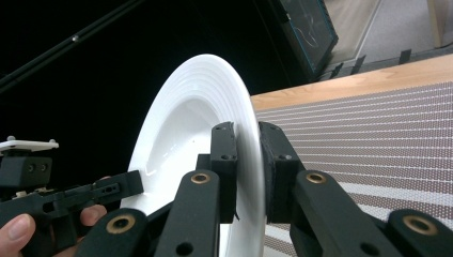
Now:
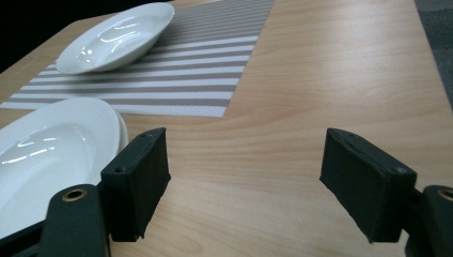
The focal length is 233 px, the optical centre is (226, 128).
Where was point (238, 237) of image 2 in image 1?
out of view
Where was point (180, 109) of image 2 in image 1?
out of view
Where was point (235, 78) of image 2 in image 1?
out of view
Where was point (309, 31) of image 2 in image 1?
out of view
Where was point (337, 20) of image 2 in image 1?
out of view
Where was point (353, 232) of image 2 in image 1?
out of view
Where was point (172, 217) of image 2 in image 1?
out of view
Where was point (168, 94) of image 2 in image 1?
out of view
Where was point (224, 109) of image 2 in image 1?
out of view
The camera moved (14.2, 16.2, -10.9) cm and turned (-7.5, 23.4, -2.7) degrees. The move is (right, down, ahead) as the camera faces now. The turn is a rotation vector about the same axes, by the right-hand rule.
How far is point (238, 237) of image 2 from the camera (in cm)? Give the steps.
Match in image 1: out of view, so can't triangulate
Depth by eye ≈ 15.2 cm
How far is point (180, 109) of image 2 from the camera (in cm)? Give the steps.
Match in image 1: out of view, so can't triangulate
Depth by eye ≈ 25.8 cm
